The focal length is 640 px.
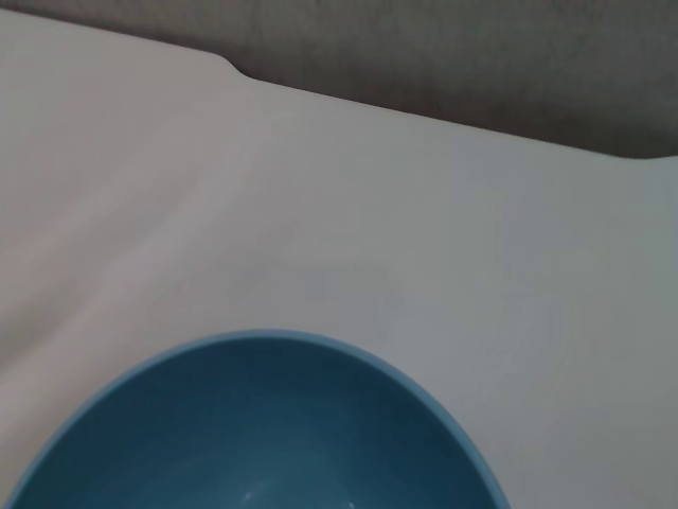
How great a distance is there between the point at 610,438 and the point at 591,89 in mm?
261

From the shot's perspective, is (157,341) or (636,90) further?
(636,90)

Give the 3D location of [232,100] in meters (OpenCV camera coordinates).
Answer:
(-0.094, -0.128, 0.530)

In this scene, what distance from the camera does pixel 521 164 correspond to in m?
0.462

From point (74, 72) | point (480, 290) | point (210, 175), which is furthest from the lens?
point (74, 72)

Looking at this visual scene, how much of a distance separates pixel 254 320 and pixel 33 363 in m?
0.121

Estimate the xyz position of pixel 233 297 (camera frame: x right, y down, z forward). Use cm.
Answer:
(-6.8, 2.5, 38.5)

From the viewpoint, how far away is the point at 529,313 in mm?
372

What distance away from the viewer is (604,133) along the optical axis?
0.490 metres

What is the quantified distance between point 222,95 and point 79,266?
0.661 feet

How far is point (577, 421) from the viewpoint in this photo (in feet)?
1.064

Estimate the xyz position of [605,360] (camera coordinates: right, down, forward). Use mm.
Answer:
(140, 56, 348)

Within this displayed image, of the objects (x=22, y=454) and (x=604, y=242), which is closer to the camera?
(x=22, y=454)

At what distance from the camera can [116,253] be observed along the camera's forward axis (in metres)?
0.411

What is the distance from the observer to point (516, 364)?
34.8 cm

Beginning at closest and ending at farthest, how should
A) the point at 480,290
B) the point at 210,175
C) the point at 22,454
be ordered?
the point at 22,454 → the point at 480,290 → the point at 210,175

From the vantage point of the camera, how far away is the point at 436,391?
1.110 feet

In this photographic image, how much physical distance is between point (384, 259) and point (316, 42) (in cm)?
23.3

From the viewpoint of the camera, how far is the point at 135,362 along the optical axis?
355mm

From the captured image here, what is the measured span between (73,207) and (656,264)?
1.243 feet

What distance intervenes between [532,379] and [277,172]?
0.230 meters

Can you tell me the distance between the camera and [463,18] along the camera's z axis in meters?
0.465
